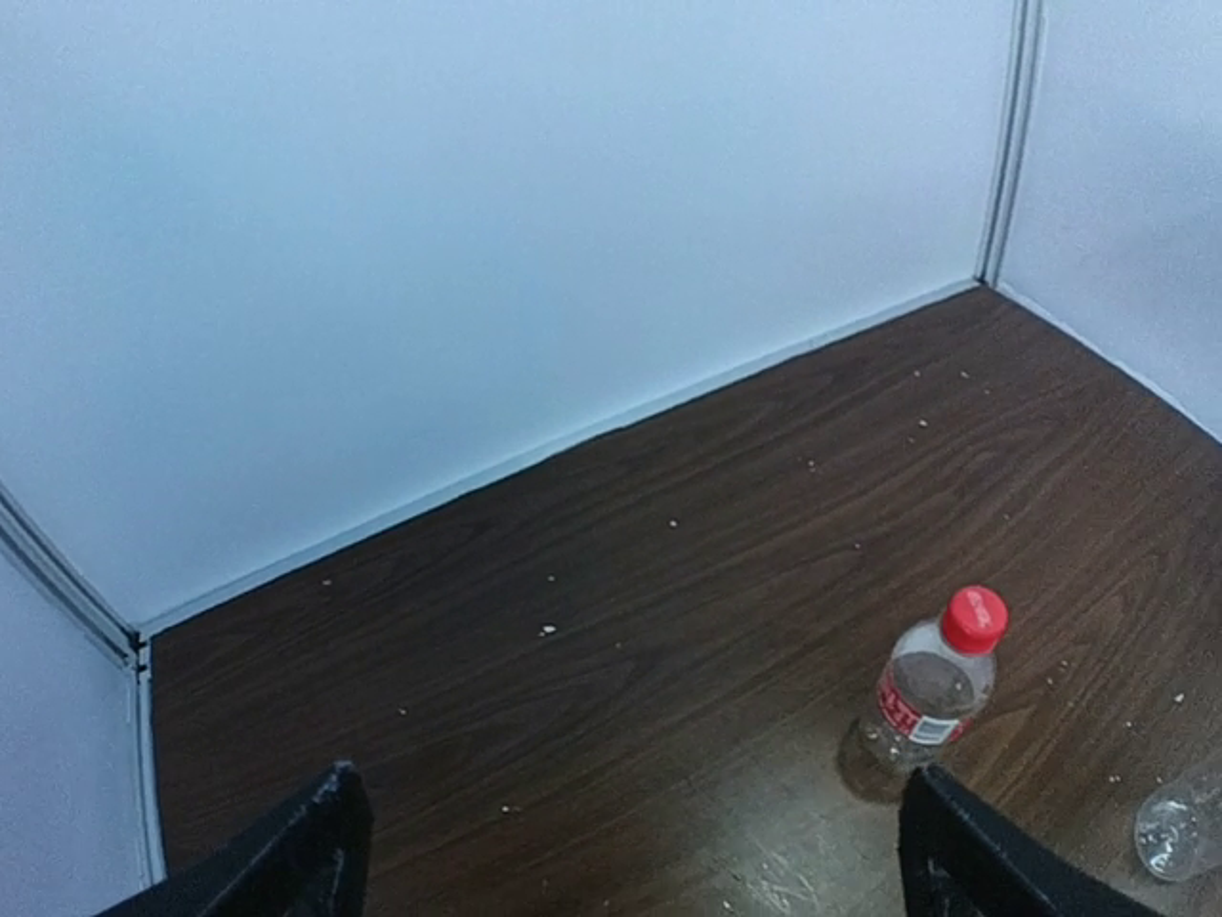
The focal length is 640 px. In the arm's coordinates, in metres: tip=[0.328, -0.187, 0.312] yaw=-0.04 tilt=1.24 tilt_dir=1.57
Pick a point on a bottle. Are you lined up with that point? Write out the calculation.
Bottle: pixel (936, 686)
Spot straight below the gripper: below the image
Offset right in the image ≈ 0.135 m
Offset up in the image ≈ 0.107 m
Image right, in the arm's axes = (cos(yaw), sin(yaw)) = (cos(-0.04), sin(-0.04)) = (0.999, -0.040)
Image up, in the arm's axes = (-sin(yaw), cos(yaw)) = (0.040, 0.999)
Move = offset right × image right + offset up × image up = 0.135 × (0.999, -0.040) + 0.107 × (0.040, 0.999) = (0.139, 0.101) m
New position = tip + move = (0.328, -0.187) + (0.139, 0.101) = (0.467, -0.086) m
Length of the move = √(0.139² + 0.101²) = 0.172 m
Lined up (within 0.02 m)? 0.172 ≥ 0.02, so no
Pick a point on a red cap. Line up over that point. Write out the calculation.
Red cap: pixel (974, 621)
Spot straight below the gripper: below the image
Offset right in the image ≈ 0.144 m
Offset up in the image ≈ 0.117 m
Image right, in the arm's axes = (cos(yaw), sin(yaw)) = (cos(-0.04), sin(-0.04)) = (0.999, -0.040)
Image up, in the arm's axes = (-sin(yaw), cos(yaw)) = (0.040, 0.999)
Move = offset right × image right + offset up × image up = 0.144 × (0.999, -0.040) + 0.117 × (0.040, 0.999) = (0.149, 0.111) m
New position = tip + move = (0.328, -0.187) + (0.149, 0.111) = (0.477, -0.076) m
Length of the move = √(0.149² + 0.111²) = 0.186 m
Lined up already (within 0.02 m)? 0.186 ≥ 0.02, so no
